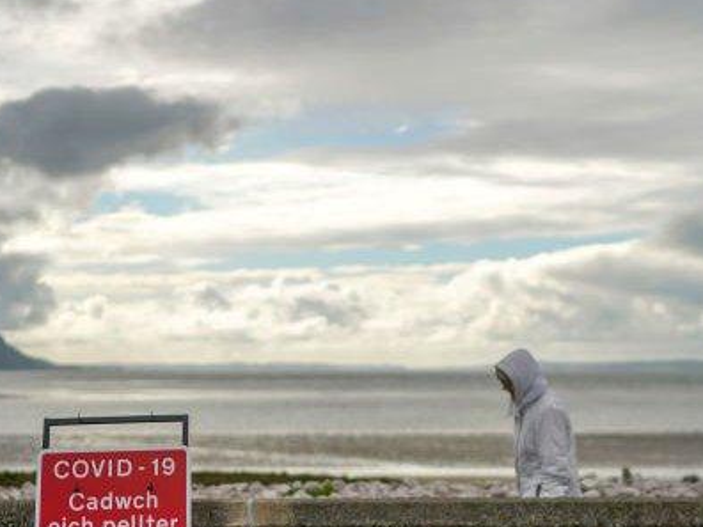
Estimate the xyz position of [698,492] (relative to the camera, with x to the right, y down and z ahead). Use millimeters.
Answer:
(5105, 3370, 21246)

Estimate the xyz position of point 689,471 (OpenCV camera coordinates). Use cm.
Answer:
(794, 488, 3394)

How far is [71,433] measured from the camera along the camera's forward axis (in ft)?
158

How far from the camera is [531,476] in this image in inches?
362

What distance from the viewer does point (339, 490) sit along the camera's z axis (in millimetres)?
20665

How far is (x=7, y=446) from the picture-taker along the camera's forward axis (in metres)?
42.4

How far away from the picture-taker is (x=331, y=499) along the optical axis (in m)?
7.47

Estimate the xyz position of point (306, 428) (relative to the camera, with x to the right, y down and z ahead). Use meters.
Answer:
(-1.71, 6.26, 54.97)

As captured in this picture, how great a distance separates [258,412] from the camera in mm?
71506

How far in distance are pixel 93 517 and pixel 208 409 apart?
72.2 m

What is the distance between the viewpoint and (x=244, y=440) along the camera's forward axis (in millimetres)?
46537

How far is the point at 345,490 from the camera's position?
20.8 meters

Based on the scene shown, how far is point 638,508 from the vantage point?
7217mm
